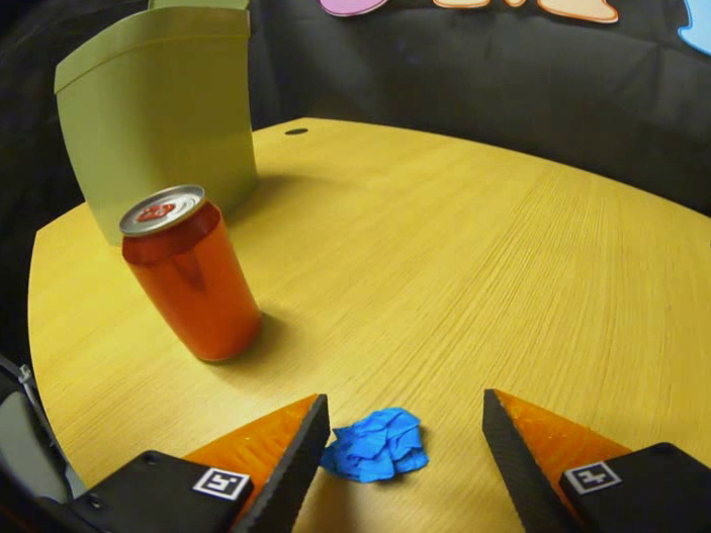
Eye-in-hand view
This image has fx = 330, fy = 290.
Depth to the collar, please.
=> Not visible
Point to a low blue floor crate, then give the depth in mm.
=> Not in frame
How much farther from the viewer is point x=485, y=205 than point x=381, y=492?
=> ~253 mm
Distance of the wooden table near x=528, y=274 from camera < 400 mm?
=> Yes
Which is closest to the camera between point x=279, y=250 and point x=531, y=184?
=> Point x=279, y=250
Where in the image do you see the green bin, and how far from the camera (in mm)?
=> x=164, y=112, 243 mm
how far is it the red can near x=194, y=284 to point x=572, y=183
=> ~556 mm
